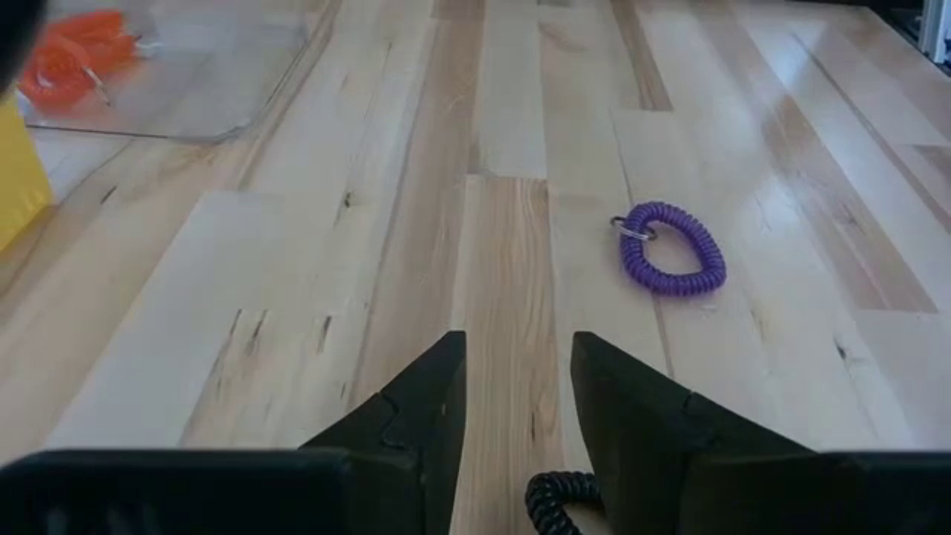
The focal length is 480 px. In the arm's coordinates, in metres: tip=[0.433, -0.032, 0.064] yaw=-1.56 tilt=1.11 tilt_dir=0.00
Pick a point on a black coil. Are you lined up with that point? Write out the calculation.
Black coil: pixel (563, 498)
Going straight down, the gripper lands at: (508, 474)
Gap right in the image ≈ 0.017 m
Gap up in the image ≈ -0.010 m
Image right, in the arm's axes = (cos(yaw), sin(yaw)) = (cos(-1.56), sin(-1.56)) = (0.011, -1.000)
Image up, in the arm's axes = (-sin(yaw), cos(yaw)) = (1.000, 0.011)
Move = gap right × image right + gap up × image up = 0.017 × (0.011, -1.000) + (-0.010) × (1.000, 0.011) = (-0.010, -0.017) m
Goal = tip + move = (0.433, -0.032) + (-0.010, -0.017) = (0.423, -0.049) m
Length of the move = √((-0.010)² + (-0.017)²) = 0.01972 m
Lined up (within 0.02 m)? 0.01972 < 0.02, so yes
